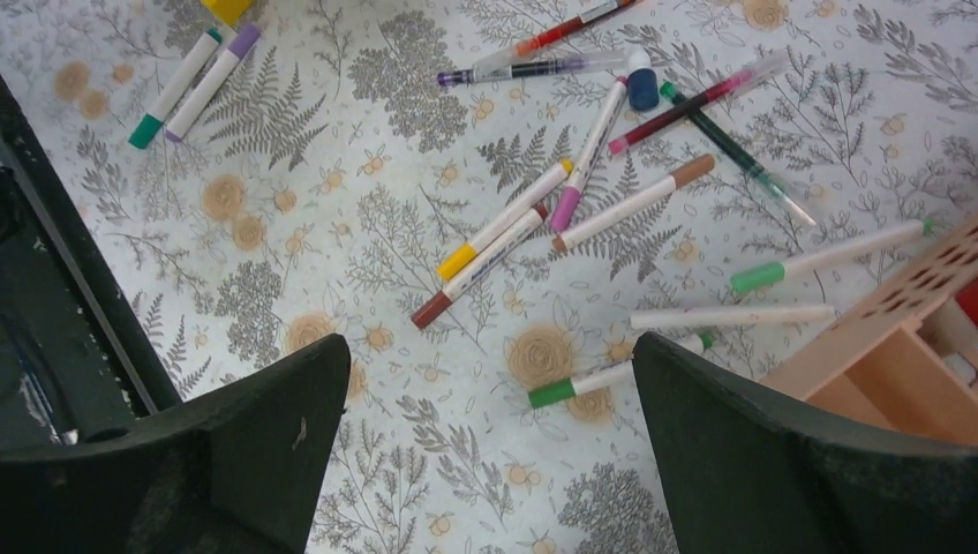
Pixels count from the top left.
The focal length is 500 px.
Euclidean distance, fingertips → the red pen seen at (508, 57) (millimeters)?
Answer:
291 millimetres.
